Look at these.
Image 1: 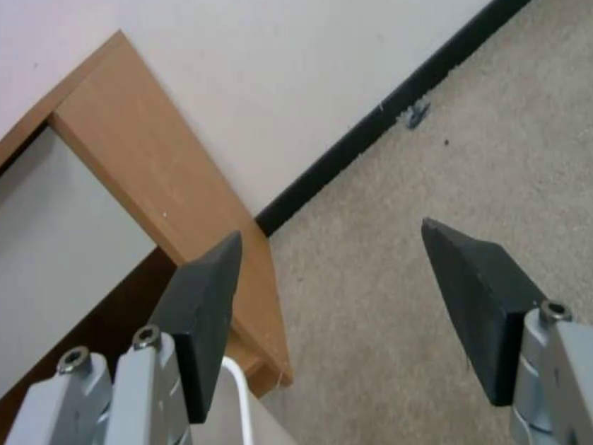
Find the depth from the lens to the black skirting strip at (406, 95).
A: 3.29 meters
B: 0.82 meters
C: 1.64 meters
B: 0.82 meters
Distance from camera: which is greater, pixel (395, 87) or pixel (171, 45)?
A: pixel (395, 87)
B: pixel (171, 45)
A: pixel (395, 87)
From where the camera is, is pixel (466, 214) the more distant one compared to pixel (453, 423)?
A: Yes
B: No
A: Yes
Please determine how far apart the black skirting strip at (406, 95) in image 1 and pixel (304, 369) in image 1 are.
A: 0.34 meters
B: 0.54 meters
B: 0.54 meters
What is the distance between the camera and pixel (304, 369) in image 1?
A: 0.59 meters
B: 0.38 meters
A: 0.59 meters
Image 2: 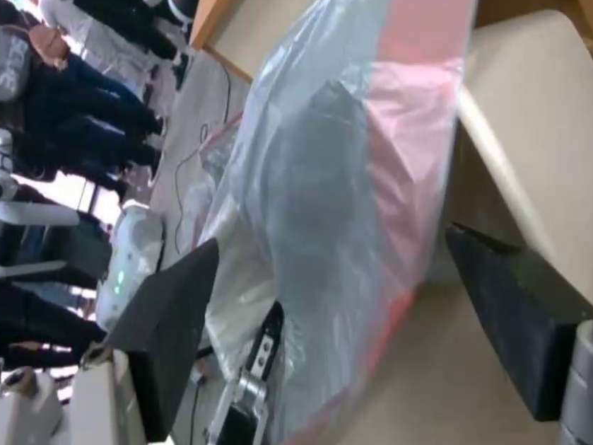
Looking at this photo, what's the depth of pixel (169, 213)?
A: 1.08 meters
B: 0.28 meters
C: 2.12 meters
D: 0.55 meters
C: 2.12 meters
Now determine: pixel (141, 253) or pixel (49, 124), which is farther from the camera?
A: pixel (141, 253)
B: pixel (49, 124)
B: pixel (49, 124)
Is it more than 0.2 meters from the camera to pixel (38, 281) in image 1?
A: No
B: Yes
B: Yes
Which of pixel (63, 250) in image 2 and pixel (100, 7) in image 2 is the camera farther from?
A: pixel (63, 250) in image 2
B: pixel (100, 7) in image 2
B: pixel (100, 7) in image 2
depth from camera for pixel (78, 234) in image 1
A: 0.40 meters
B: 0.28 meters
A: 0.40 meters
